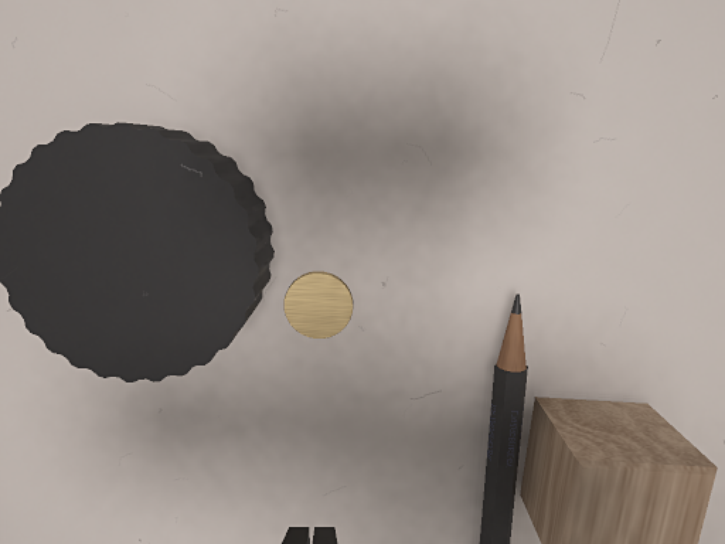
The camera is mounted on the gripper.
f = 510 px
Comparing the spot at pixel (625, 434) and the spot at pixel (208, 539), the more distant object is the spot at pixel (208, 539).
Comparing how far the pencil located at (504, 432) and the cap located at (133, 250) are from the camera, the nearer is the cap.
Of the two, the block located at (612, 475) and the spot at pixel (666, 349), the farther is the spot at pixel (666, 349).
The coin located at (317, 305) lies at roughly 5.5 inches from the camera.
From the viewpoint of this photo, the spot at pixel (494, 53) is 4.9 inches away.
The camera depth at the spot at pixel (40, 204) is 4.5 inches.
The camera depth at the spot at pixel (592, 468) is 4.5 inches.
From the viewpoint of this photo, the spot at pixel (664, 459) is 4.6 inches away.
